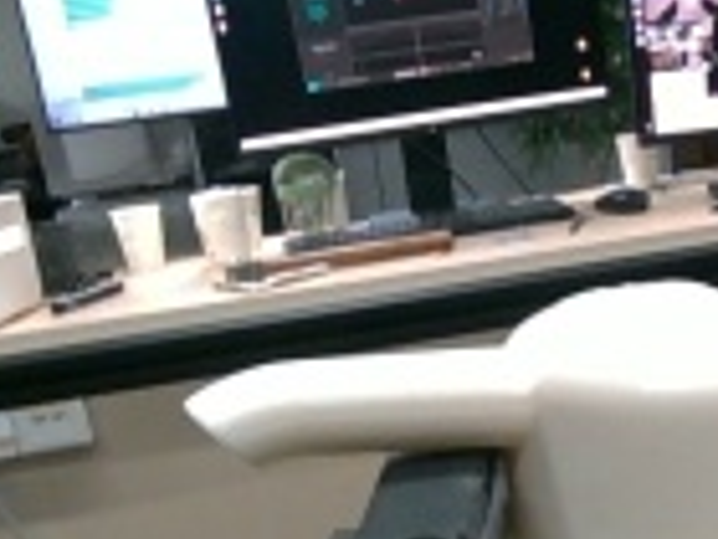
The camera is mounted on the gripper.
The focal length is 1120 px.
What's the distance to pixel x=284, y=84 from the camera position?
5.8 ft
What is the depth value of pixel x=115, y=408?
4.8 ft
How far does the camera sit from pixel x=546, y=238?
5.0 ft
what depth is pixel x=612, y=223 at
5.1 ft
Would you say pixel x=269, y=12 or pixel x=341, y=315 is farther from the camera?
pixel x=269, y=12
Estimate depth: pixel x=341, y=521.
5.0 ft
